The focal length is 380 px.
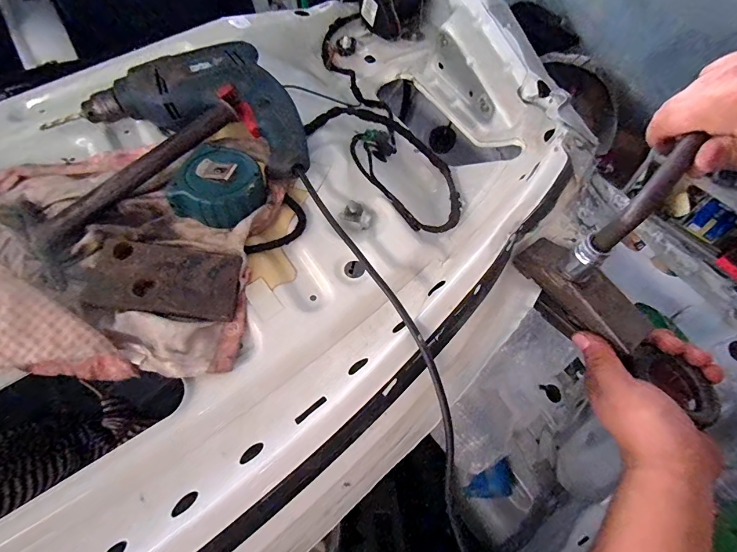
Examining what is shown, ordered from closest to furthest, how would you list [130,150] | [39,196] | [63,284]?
[63,284] → [39,196] → [130,150]

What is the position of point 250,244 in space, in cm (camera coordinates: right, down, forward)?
(-11.5, -3.1, 36.8)

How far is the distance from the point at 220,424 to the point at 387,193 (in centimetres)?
26.7

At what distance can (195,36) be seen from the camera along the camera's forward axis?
1.759ft

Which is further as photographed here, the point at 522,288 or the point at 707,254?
the point at 707,254

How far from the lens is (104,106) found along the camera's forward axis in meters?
0.425

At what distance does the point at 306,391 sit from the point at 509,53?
474 millimetres

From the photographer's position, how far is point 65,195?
0.377 m

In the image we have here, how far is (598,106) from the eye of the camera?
90.93 inches

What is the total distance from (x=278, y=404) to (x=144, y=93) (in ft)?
1.157

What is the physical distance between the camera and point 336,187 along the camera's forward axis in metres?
0.404

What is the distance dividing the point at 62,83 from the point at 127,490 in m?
0.519

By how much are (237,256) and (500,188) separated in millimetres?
284

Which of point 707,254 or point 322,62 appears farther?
point 707,254

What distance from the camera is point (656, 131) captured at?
1.023 ft

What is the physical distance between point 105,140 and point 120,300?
0.232m

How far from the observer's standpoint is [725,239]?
1.931m

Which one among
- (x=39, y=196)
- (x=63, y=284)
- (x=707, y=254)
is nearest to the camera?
(x=63, y=284)

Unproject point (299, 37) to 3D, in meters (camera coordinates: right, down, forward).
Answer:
(-0.107, -0.370, 0.590)

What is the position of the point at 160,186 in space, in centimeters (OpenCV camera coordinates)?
(-21.3, -9.2, 38.7)

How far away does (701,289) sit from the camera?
0.412 m

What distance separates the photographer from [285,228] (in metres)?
0.379
